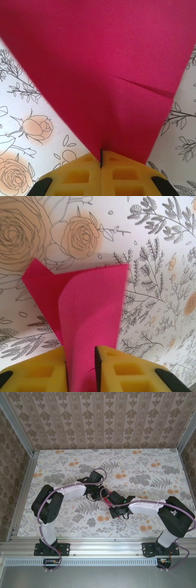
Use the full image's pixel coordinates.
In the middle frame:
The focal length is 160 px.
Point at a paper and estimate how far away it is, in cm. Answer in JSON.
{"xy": [87, 306], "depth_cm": 11.4}
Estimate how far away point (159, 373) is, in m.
0.060
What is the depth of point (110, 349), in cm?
8.3
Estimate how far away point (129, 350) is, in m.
0.186
